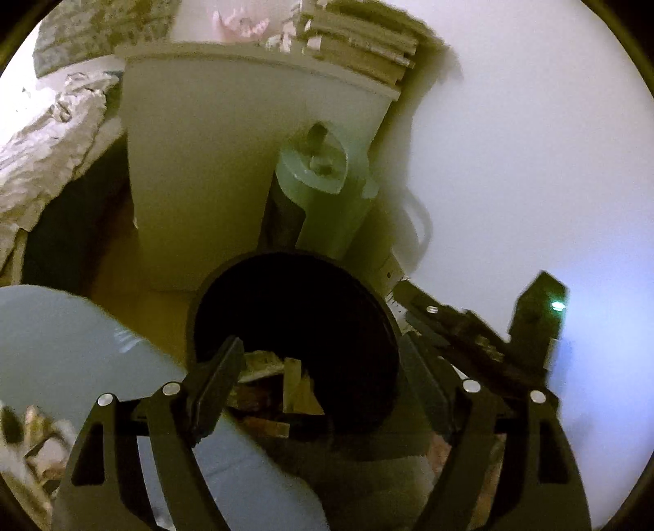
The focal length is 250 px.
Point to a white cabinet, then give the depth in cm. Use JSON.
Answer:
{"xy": [229, 163], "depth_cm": 48.5}

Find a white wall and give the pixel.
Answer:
(531,143)

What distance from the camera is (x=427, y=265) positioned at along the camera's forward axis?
0.46 m

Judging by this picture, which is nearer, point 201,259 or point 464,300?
point 464,300

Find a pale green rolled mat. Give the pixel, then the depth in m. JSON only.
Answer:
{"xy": [327, 196], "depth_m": 0.378}

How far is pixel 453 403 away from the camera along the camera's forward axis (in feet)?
0.21

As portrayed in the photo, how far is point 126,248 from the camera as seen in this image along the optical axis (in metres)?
0.76

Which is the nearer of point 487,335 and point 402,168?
point 487,335

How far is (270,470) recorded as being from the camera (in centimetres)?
13.6

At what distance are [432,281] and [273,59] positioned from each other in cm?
51.7

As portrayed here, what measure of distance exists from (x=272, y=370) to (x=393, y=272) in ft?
1.07

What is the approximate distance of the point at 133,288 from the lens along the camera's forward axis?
68.5 centimetres

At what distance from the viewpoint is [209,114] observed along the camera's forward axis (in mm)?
385

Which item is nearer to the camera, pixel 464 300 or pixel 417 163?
pixel 464 300

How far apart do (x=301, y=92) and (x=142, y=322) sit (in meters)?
0.78

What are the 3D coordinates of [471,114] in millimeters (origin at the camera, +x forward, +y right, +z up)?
(326, 267, 284)

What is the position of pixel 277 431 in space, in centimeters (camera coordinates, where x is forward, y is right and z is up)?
(40.2, -8.3, -29.8)

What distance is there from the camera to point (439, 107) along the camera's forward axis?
0.39 metres

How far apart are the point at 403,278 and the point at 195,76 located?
0.58 meters

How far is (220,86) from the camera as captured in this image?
0.35 m

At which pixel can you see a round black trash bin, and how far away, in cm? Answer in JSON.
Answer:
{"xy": [204, 310], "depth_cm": 27.5}
